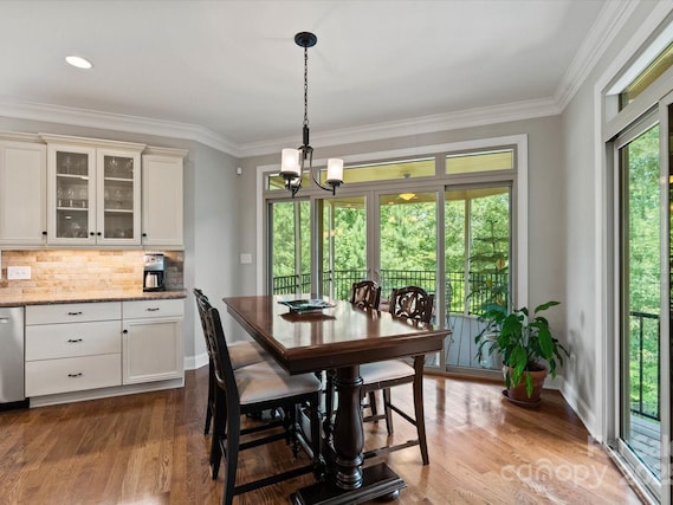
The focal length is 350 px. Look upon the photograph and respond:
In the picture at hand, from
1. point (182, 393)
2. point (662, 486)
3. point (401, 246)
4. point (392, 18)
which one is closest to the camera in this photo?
point (662, 486)

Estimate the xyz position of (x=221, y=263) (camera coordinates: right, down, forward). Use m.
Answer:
(-1.43, 0.13, 4.37)

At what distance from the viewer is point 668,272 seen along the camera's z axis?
168 centimetres

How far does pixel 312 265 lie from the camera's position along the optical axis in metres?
4.36

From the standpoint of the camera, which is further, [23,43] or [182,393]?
[182,393]

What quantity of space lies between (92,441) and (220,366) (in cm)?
151

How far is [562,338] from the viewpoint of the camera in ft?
10.7

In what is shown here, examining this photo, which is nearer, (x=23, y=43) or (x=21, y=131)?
(x=23, y=43)

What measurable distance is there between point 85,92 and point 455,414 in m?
4.15

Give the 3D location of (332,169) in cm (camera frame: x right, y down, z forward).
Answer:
(-3, -55, 235)

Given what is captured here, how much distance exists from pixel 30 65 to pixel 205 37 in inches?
57.9

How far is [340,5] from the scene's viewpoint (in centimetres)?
202

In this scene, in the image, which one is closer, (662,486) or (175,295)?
(662,486)

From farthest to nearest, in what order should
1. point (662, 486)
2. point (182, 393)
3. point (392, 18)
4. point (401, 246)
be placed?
point (401, 246)
point (182, 393)
point (392, 18)
point (662, 486)

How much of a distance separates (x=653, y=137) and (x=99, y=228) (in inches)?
168

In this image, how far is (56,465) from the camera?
2.12 meters

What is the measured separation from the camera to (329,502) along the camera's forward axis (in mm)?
1676

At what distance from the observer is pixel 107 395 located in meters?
3.18

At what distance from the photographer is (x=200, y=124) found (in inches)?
153

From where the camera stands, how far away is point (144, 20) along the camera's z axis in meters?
2.13

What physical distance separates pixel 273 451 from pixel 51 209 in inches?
116

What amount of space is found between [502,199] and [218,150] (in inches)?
129

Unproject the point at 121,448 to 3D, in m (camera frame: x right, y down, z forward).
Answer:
(-1.42, 1.30, 2.31)
